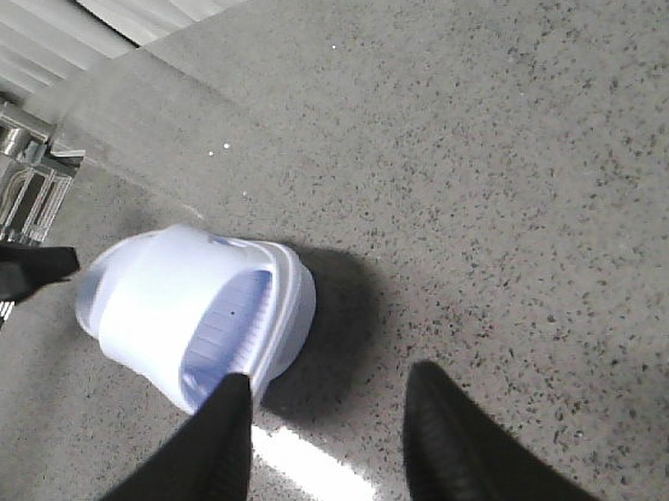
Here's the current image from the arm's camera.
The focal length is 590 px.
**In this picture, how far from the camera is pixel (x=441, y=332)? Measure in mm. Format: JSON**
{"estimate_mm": 282}

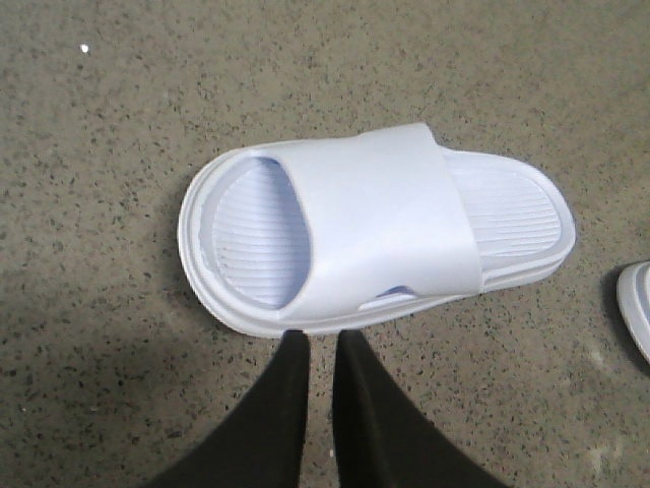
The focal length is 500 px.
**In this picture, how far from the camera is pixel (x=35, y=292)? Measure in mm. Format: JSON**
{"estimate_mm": 195}

